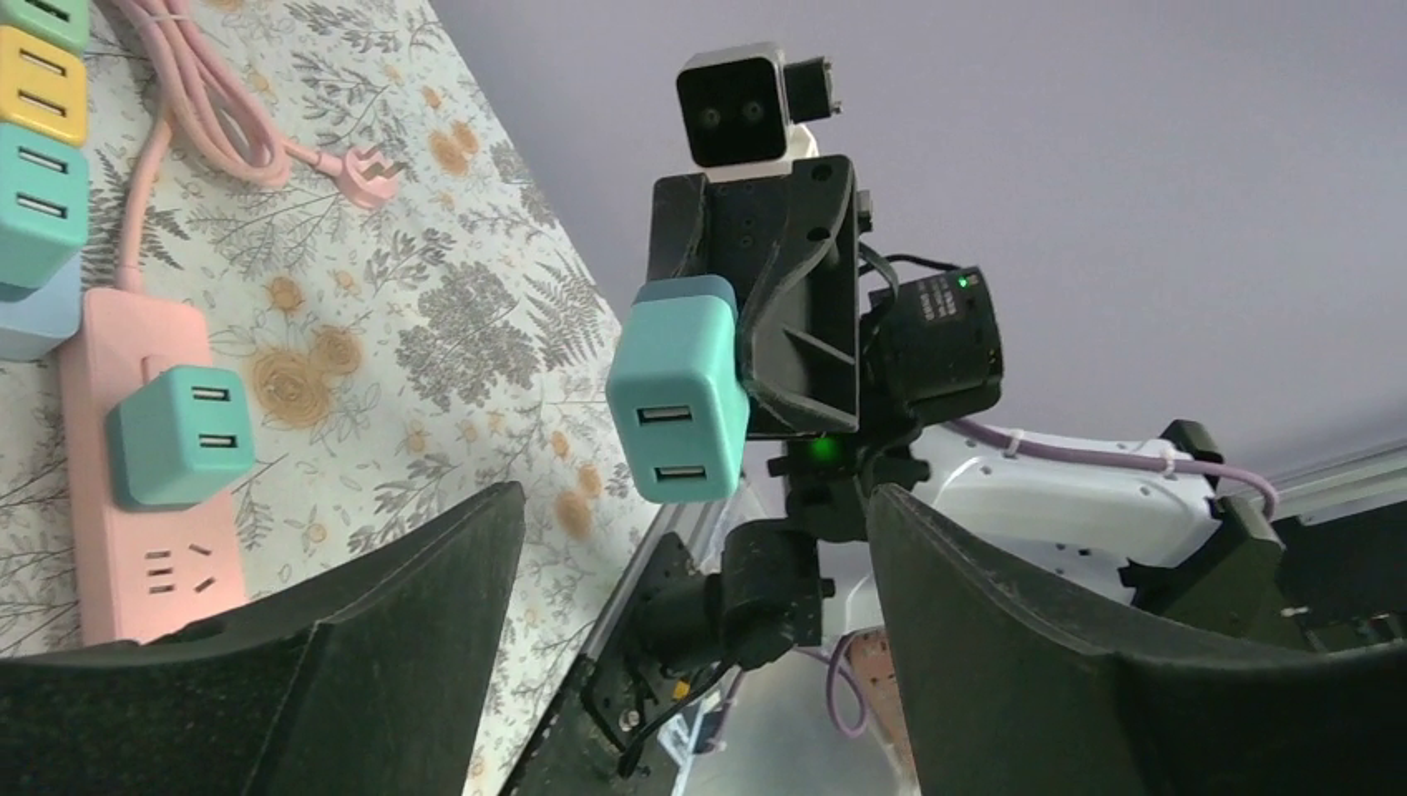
Operator: Would someone who claims the yellow cube charger lies left of the image centre be mistaken?
Options: no | yes
Robot: no
Operator: If the gripper is at the image centre, which way, left or right, must it move in the image to reach the yellow cube charger?
Options: left | right
Robot: left
Operator: Which of the teal plug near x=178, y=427 or the yellow cube charger sits with a smaller gap to the image's upper border?
Options: the teal plug | the yellow cube charger
Robot: the yellow cube charger
